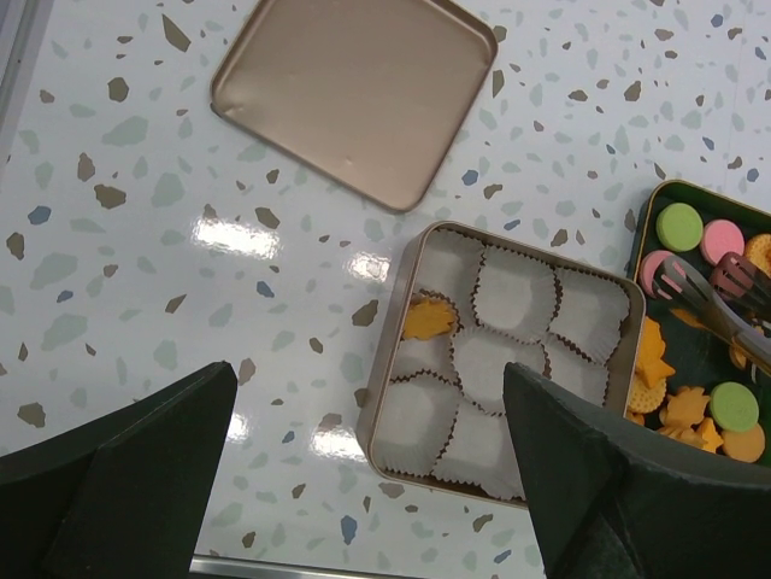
Operator: Working up from the photo's lower edge, would the pink cookie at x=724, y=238 be met later than the lid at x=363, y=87?
[A] yes
[B] no
Robot: [B] no
Operator: A horizontal line sweeps up the photo from the bottom edge. Which of the pink cookie or the lid does it touch first?
[A] the lid
[B] the pink cookie
Robot: [B] the pink cookie
Operator: Holding the pink cookie still, which way must the gripper be shifted, right or left as the camera sees it, to end up at the pink cookie?
[A] right
[B] left
Robot: [A] right
Operator: To move the pink cookie toward the middle of the image, do I slide it right or left?
[A] right
[B] left
Robot: [B] left
